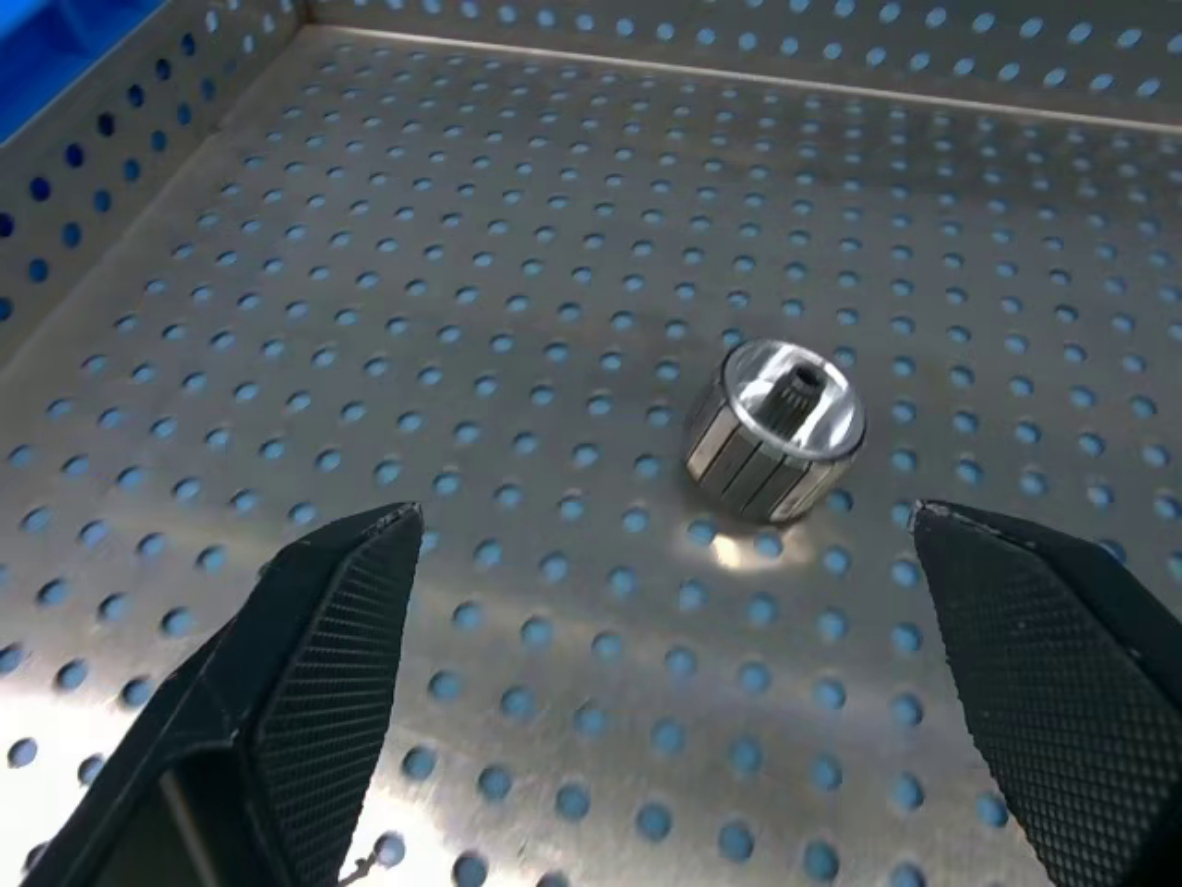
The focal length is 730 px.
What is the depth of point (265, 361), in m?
0.242
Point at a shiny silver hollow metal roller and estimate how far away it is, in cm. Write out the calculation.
Pixel: (778, 424)
Edges: (723, 507), (823, 357)
Apparent size = √((823 - 723)² + (507 - 357)²) = 180 px
Actual size ≈ 5.1 cm
Distance = focal length × actual size / apparent size = 730 × 5.1 / 180 = 20.7 cm
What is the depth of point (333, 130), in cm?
31.8
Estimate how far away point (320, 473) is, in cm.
21.7
